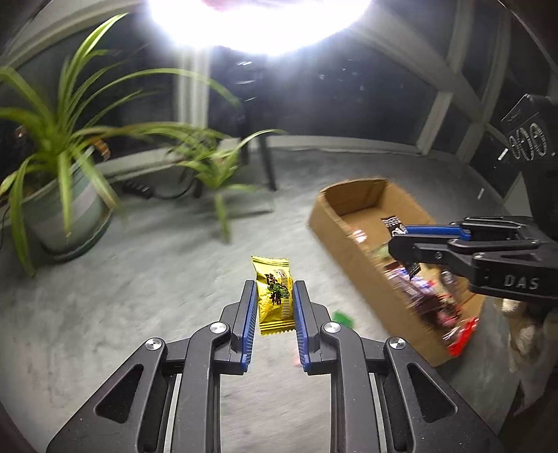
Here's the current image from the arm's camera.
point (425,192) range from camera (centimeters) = 47.8
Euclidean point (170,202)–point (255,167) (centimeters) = 17.4
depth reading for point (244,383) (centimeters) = 15.8
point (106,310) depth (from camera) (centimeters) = 17.0
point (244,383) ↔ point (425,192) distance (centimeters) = 59.4
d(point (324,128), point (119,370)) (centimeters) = 59.5
